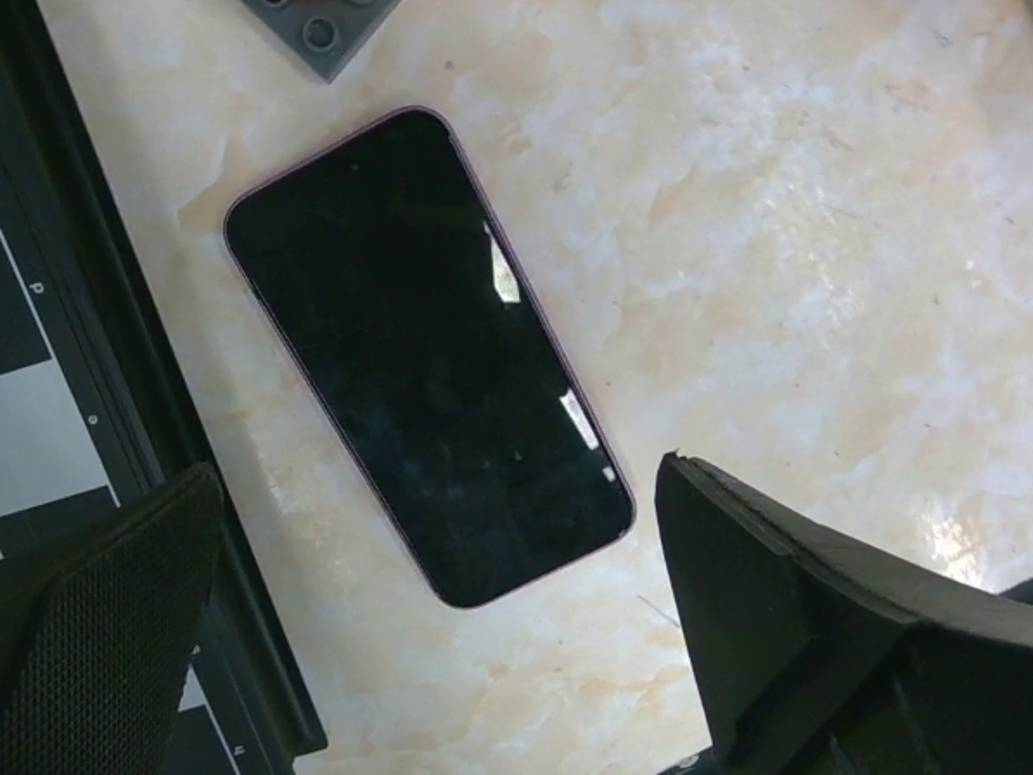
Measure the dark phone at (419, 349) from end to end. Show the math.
Real size ≈ 14.5 cm
Edges: (322, 154), (534, 578)
Size in pixels = sqrt((534 - 322)^2 + (578 - 154)^2) = 474 px
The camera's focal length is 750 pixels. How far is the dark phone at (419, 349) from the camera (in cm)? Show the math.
Depth = focal length * real size / size in pixels = 750 * 14.5 / 474 = 22.9 cm
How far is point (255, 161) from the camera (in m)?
0.215
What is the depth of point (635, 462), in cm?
24.0
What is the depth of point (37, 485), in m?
0.196
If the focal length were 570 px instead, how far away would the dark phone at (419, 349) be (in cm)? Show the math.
Depth = focal length * real size / size in pixels = 570 * 14.5 / 474 = 17.4 cm
